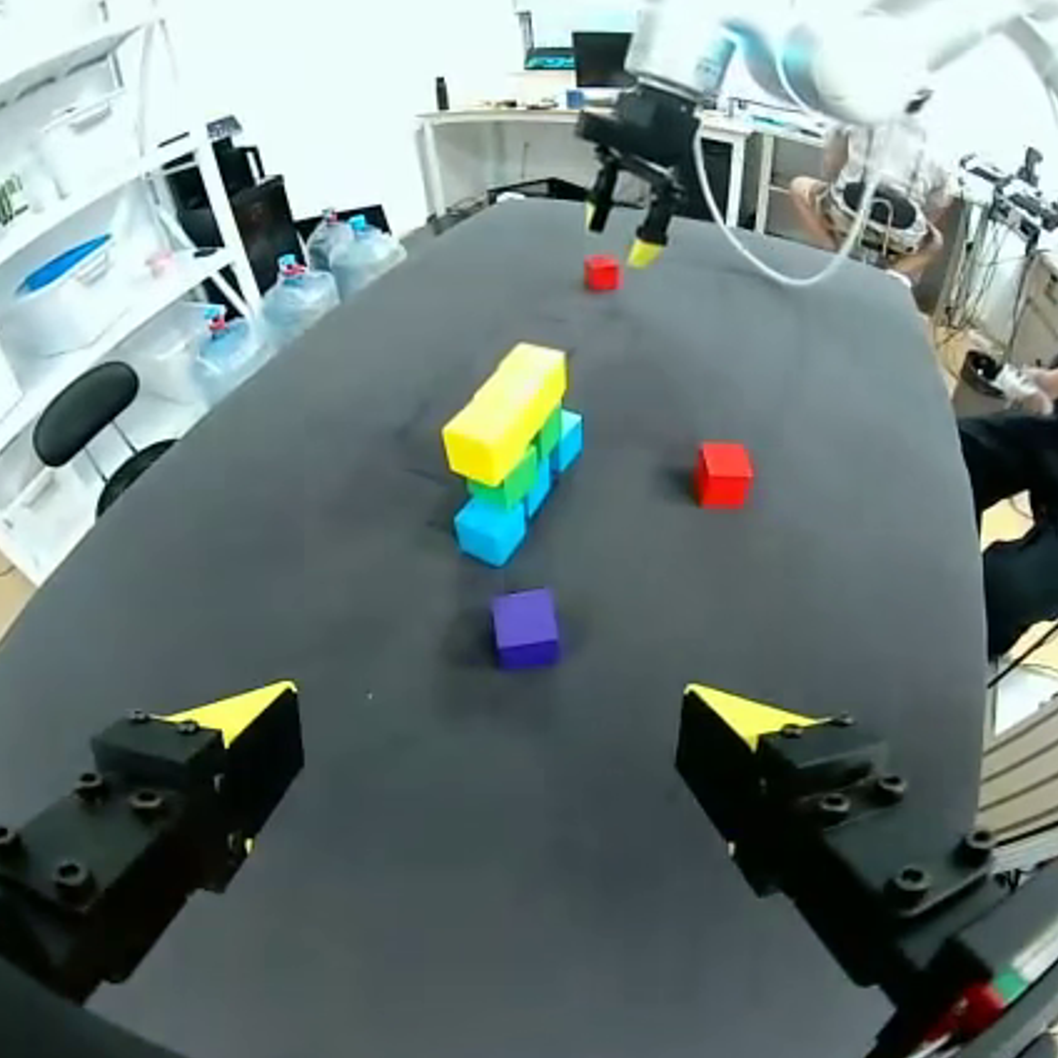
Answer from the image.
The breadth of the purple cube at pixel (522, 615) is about 30 mm.
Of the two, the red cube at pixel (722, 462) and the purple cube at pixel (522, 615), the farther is the red cube.
